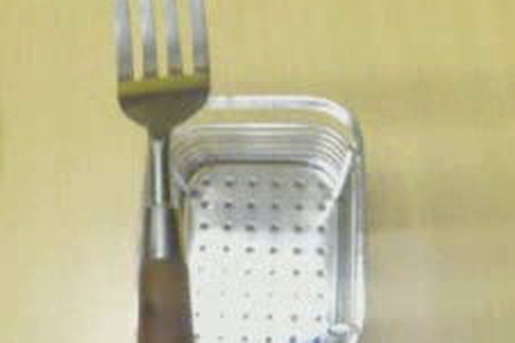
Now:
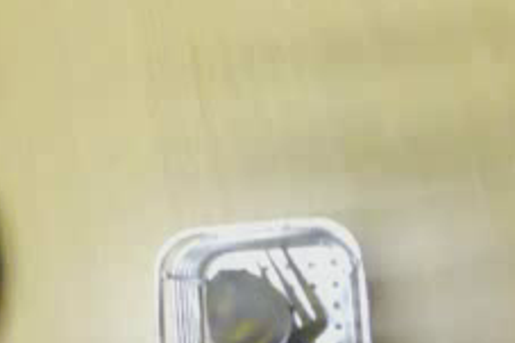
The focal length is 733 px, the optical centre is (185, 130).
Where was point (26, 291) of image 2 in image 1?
[0, 190]
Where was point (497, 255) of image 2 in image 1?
[483, 203]
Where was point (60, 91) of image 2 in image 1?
[65, 3]
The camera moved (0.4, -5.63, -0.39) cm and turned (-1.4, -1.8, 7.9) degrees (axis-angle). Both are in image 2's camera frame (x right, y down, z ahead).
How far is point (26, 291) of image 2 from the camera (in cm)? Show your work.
Match in image 1: (0, 190)
Lens distortion: too large to triangulate
Depth by eye ~ 36.3 cm
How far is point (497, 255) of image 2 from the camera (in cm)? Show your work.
Match in image 1: (483, 203)
Lens distortion: too large to triangulate
Depth by eye ~ 31.7 cm
